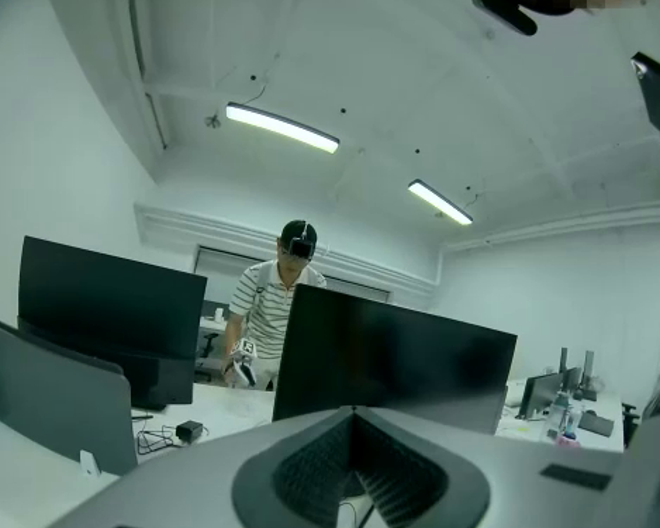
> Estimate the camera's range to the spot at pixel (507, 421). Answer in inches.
About 29.6 in from the camera.
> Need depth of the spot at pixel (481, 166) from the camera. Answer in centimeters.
244.3 cm from the camera.
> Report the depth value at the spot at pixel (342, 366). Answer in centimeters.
Its depth is about 29.3 cm.
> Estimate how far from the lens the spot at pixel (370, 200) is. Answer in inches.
It's about 148.3 in away.
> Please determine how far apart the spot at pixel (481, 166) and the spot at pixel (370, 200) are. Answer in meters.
Straight line: 1.874 m.
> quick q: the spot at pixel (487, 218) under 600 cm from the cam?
yes
